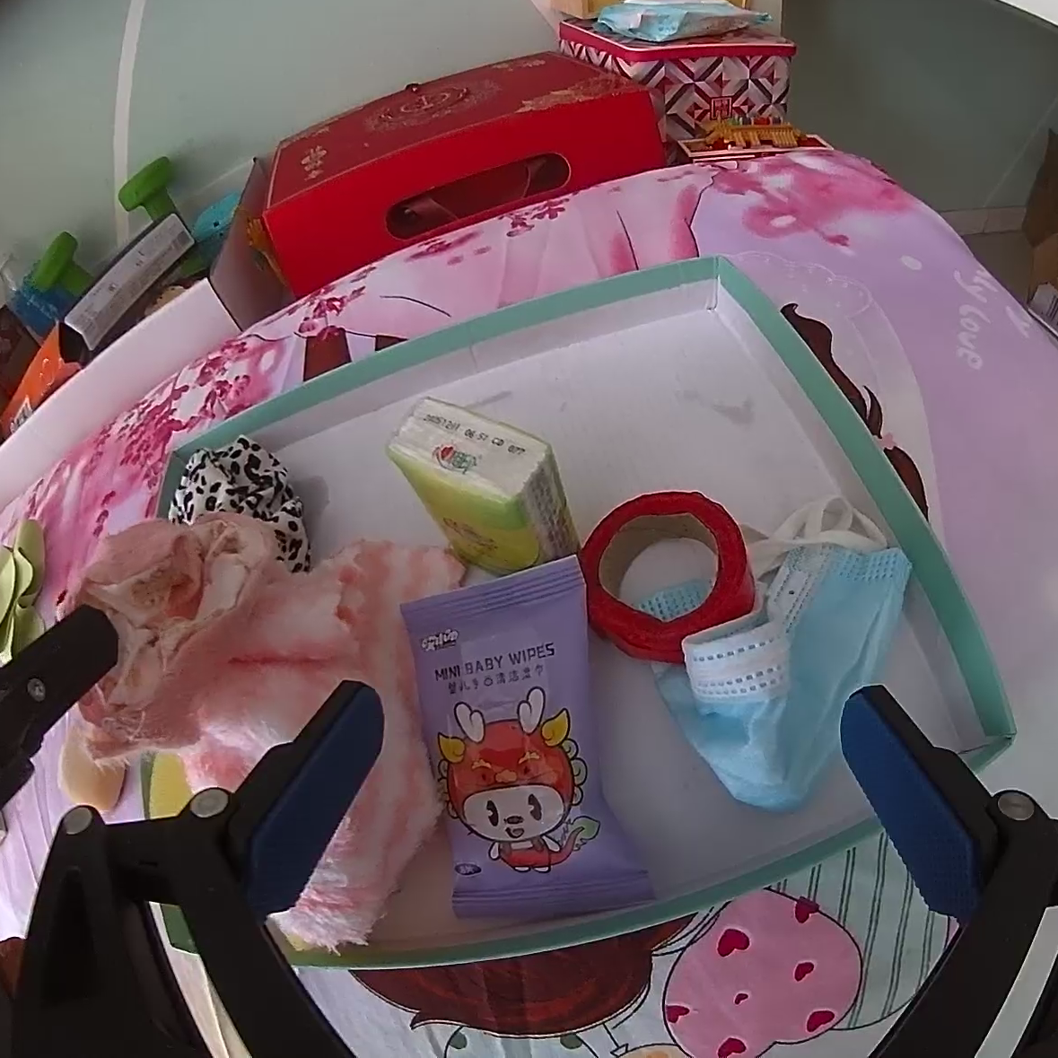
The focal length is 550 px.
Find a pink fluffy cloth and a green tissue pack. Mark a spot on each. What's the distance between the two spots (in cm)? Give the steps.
Pink fluffy cloth: pixel (311, 664), depth: about 13.5 cm
Green tissue pack: pixel (491, 494), depth: about 13.4 cm
Difference across the image: about 7.1 cm
Depth difference = 13.5 - 13.4 = 0.1 cm
Total distance = sqrt(difference across the image^2 + depth difference^2) = sqrt(7.1^2 + 0.1^2) = 7.1 cm
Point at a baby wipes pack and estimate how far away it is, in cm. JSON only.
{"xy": [522, 745], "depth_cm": 14.4}
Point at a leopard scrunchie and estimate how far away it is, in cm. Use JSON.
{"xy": [240, 485], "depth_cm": 18.9}
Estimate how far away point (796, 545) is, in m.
0.17
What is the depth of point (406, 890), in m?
0.14
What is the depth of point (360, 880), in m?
0.10
